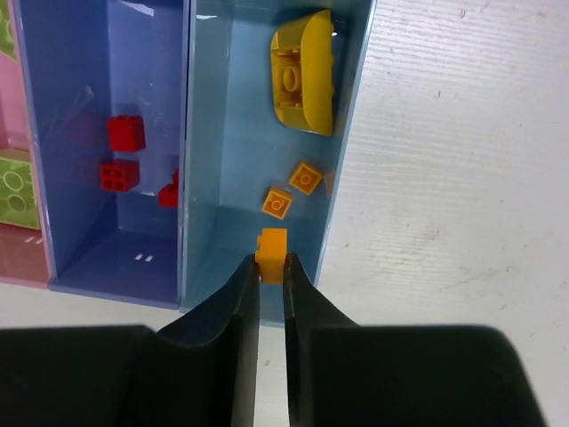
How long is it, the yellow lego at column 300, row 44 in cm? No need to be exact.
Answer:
Roughly 6 cm at its longest.
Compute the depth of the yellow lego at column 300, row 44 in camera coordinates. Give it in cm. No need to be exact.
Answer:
Looks like 17 cm.
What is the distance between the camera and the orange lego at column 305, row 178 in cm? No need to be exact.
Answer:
Its depth is about 23 cm.
